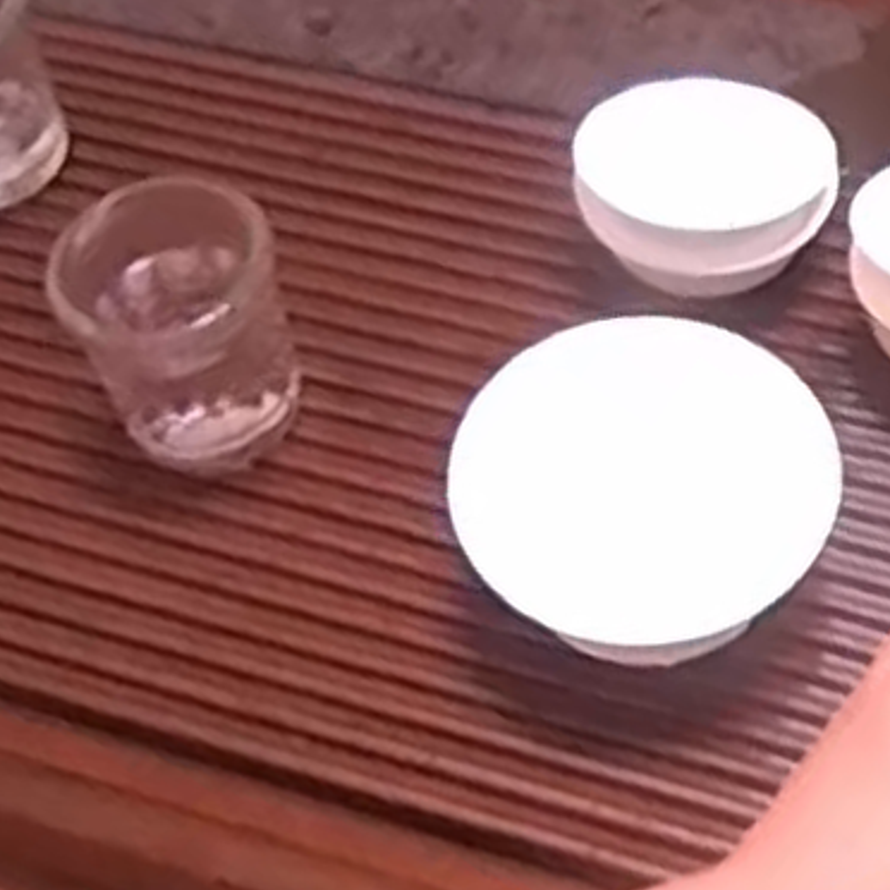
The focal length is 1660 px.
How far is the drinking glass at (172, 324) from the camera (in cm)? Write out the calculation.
Edge pixels: (176, 175), (176, 471)
True span: about 7.9 cm
Apparent span = 471 - 175 = 296 px
Distance = focal length * true span / apparent span = 1660 * 7.9 / 296 = 44.3 cm
